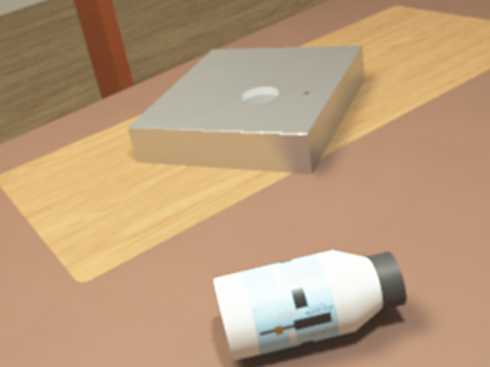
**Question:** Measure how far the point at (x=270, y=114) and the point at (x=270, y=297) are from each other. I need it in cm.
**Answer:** 23

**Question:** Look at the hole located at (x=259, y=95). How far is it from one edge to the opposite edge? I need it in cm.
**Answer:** 4

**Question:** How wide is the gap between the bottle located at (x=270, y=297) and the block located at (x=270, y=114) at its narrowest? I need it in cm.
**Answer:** 14

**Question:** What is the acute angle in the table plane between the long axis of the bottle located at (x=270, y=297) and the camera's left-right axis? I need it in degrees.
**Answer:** 11

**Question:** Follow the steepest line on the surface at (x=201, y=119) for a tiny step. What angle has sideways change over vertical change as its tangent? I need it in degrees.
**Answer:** 90

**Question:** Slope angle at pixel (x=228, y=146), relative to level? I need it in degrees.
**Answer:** 90

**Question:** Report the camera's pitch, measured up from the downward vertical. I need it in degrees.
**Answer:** 59

